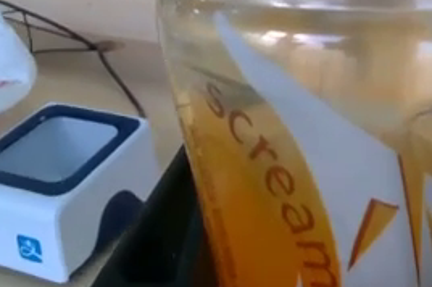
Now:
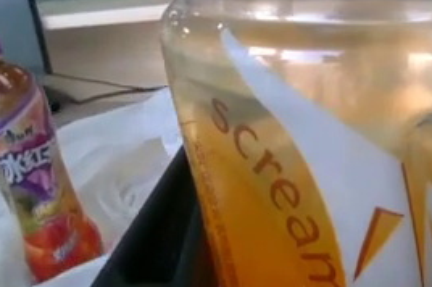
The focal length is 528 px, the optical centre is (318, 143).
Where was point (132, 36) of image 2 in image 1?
out of view
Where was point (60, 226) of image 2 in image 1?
out of view
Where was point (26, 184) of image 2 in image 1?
out of view
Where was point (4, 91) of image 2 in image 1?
out of view
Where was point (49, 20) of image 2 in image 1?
out of view
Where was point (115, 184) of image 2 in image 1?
out of view
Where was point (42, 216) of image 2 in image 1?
out of view
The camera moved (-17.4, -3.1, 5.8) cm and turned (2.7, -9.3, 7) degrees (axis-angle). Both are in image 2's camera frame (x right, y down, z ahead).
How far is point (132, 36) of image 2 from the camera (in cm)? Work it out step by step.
In image 1: out of view, so can't triangulate
Depth: about 82.4 cm
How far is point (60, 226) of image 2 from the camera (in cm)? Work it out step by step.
In image 1: out of view, so can't triangulate
Depth: about 44.6 cm
